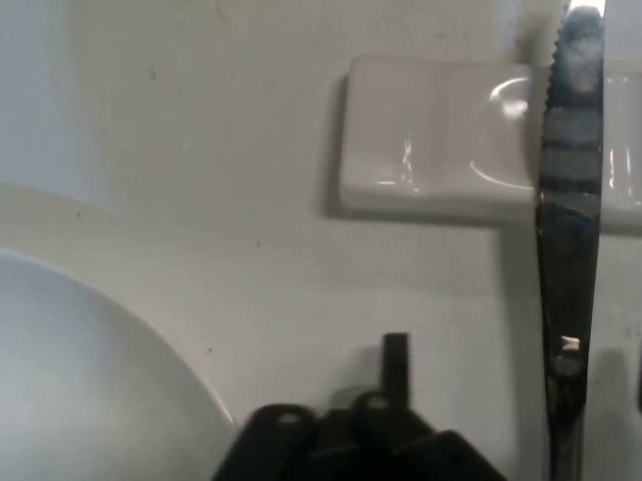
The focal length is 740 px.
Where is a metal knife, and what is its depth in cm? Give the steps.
Position in the image: (570, 151)
Edge pixels: (536, 215), (599, 218)
Apparent size = √((599 - 536)² + (218 - 215)²) = 63 px
Real size ≈ 1.7 cm
Depth = focal length · real size / apparent size = 740 · 1.7 / 63 = 20.0 cm
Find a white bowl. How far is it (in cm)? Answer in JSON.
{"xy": [115, 438], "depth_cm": 19.8}
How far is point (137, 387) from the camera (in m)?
0.194
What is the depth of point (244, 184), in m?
0.217
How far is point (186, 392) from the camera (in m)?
0.187
